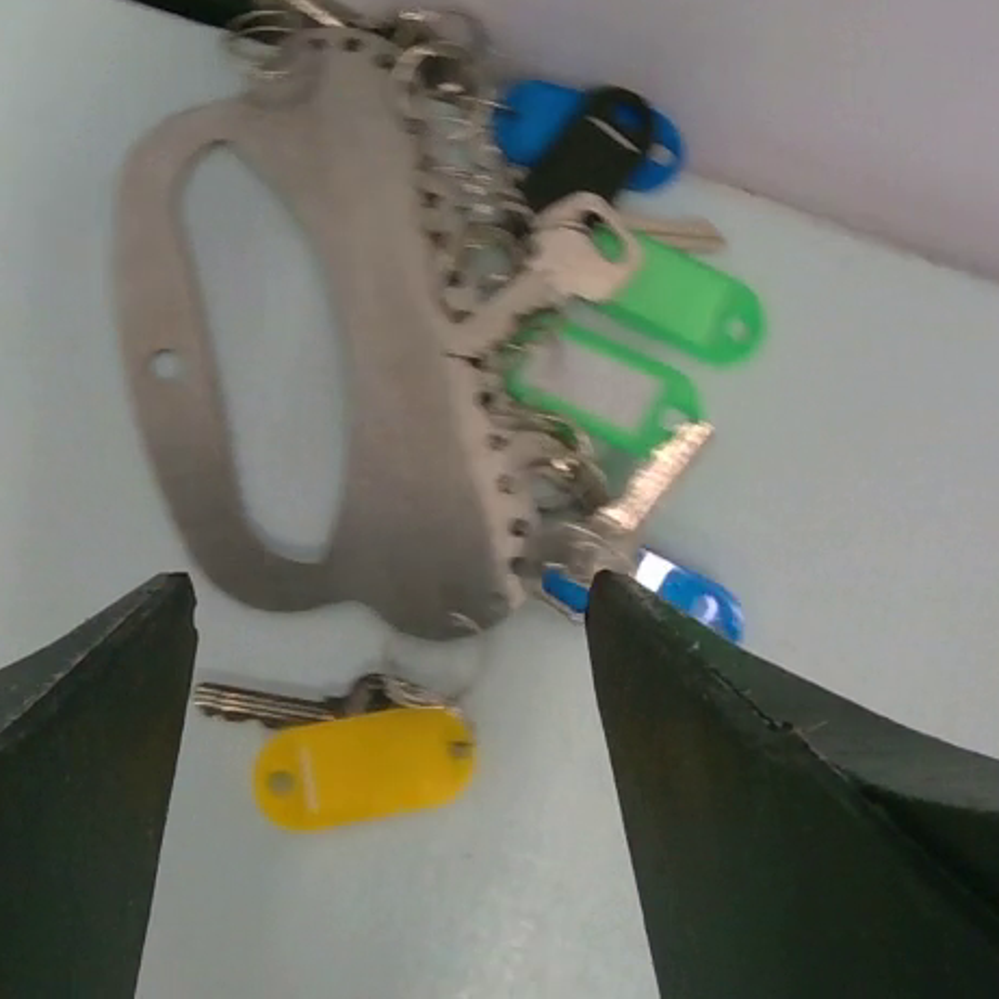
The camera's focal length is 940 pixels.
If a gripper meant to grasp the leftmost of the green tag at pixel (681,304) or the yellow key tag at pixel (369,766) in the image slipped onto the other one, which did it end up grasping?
The green tag
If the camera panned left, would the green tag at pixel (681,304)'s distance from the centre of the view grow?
Yes
